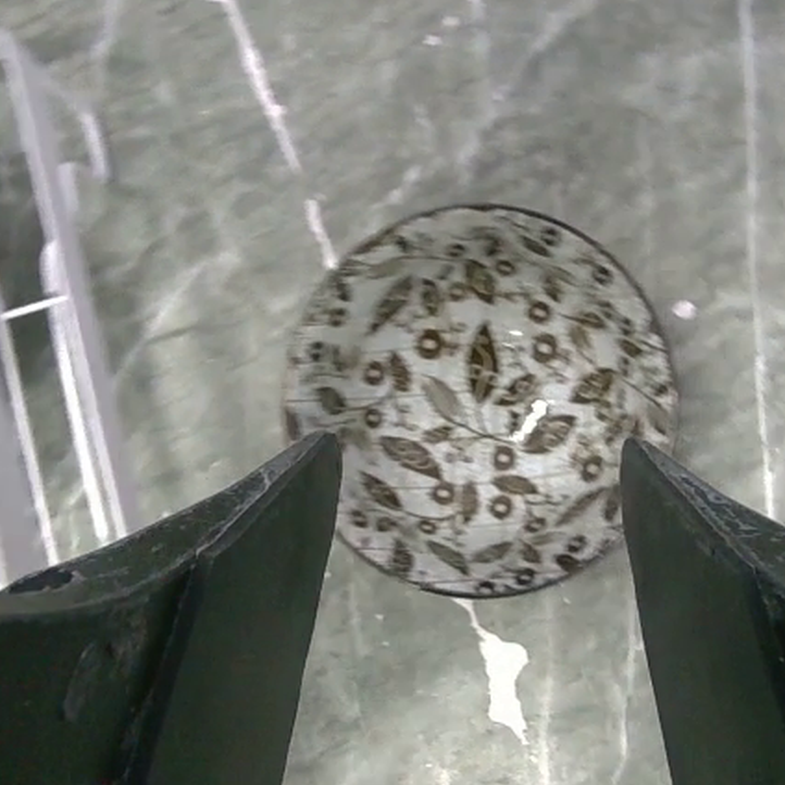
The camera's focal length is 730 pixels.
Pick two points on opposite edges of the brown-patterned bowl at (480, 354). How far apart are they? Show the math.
Real size ≈ 11.7 cm
Edge pixels: (394, 225), (571, 571)
Size in the image = √((571 − 394)² + (571 − 225)²) = 389 px
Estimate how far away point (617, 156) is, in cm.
28.0
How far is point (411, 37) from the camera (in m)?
0.29
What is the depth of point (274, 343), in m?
0.28
